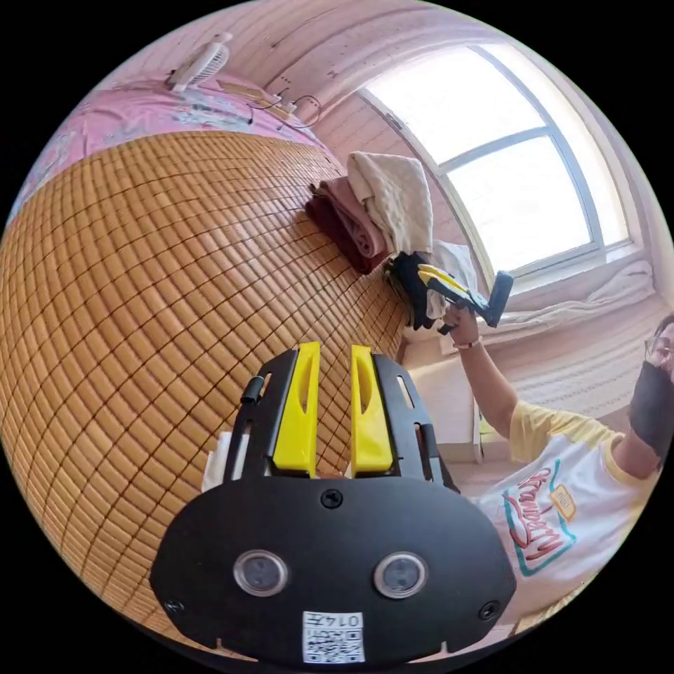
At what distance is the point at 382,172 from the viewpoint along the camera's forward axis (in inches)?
17.43

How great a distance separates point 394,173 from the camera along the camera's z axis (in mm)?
453
